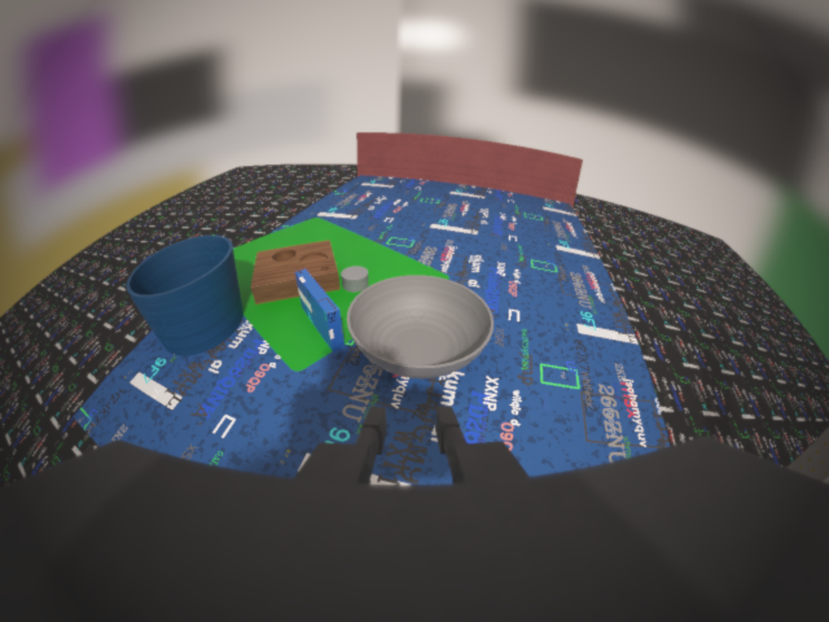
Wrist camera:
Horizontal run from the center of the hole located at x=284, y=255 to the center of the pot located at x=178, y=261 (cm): 16.6 centimetres
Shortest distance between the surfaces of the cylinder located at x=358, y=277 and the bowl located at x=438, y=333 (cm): 6.9 centimetres
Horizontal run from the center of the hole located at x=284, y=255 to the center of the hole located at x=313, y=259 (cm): 5.6 centimetres
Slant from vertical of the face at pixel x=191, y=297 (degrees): 6°
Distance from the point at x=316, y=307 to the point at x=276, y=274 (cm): 13.2 centimetres
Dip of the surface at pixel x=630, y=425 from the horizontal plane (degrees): 0°
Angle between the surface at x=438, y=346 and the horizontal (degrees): 0°
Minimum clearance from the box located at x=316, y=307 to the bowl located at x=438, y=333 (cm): 0.8 centimetres
